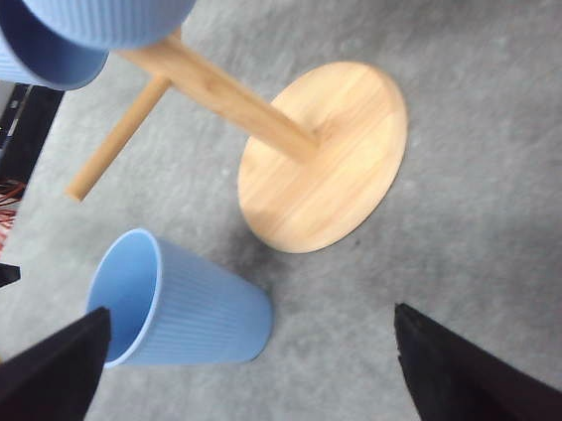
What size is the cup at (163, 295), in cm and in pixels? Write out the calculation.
Real span ≈ 12.0 cm
Opposite edges: (88, 299), (264, 292)
Span in the image = √((264 - 88)² + (299 - 292)²) = 176 px
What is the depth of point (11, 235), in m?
0.85
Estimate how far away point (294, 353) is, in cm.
30.0
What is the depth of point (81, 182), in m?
0.22
